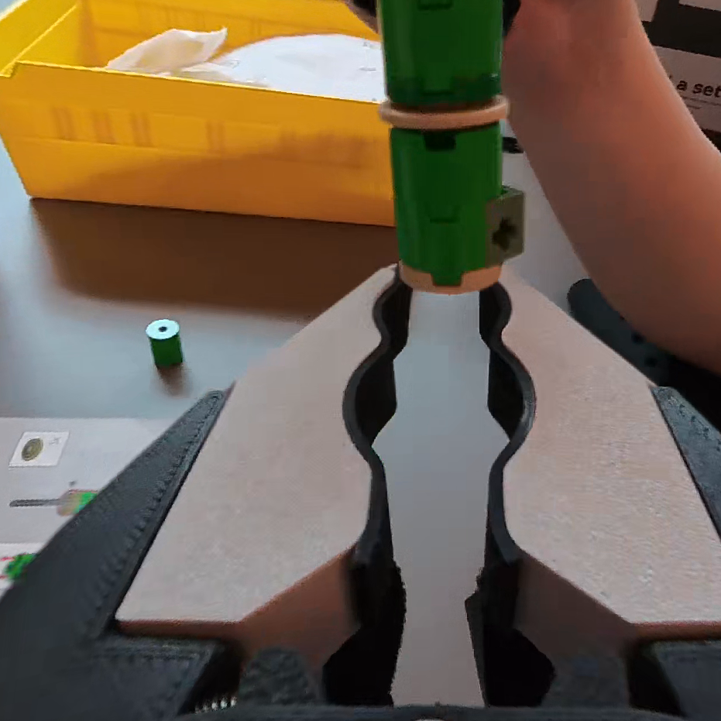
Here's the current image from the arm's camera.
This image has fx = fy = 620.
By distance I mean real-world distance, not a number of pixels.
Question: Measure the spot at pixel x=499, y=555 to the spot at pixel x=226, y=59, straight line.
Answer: 53 cm.

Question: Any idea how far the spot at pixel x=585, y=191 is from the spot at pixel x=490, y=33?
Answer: 20 cm.

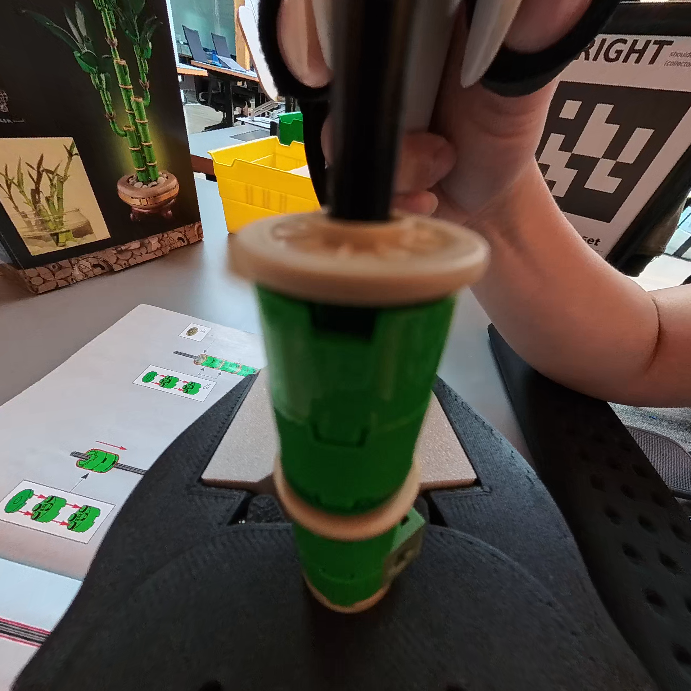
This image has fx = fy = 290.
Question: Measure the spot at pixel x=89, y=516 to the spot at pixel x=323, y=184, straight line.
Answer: 20 cm.

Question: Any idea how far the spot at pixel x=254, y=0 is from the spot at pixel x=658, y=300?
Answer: 133 cm.

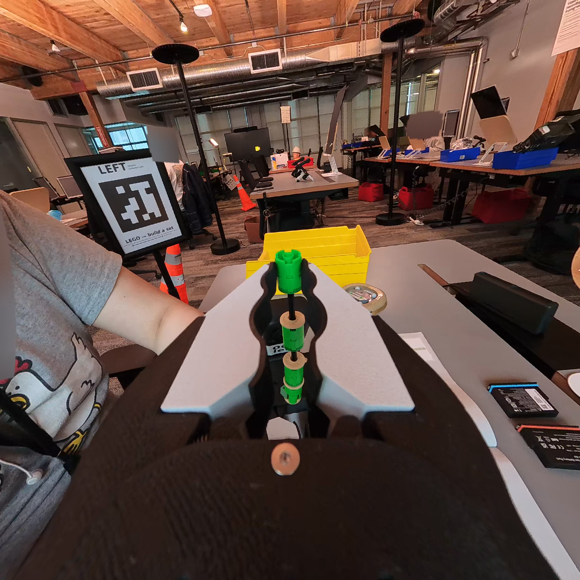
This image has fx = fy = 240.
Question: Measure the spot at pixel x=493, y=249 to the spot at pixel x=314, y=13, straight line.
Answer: 582 cm.

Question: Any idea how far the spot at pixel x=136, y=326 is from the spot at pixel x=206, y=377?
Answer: 39 cm.

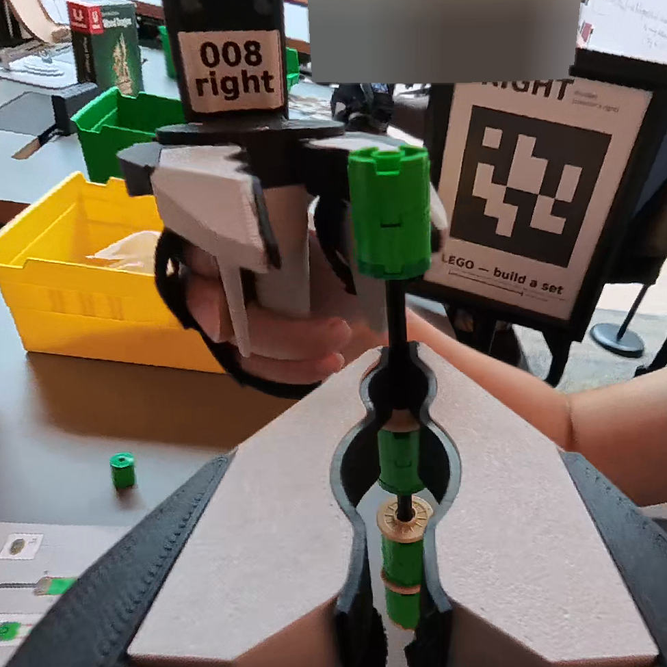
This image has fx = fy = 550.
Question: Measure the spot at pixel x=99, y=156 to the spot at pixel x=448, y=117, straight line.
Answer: 45 cm.

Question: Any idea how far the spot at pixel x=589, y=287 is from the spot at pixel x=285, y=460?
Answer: 64 cm.

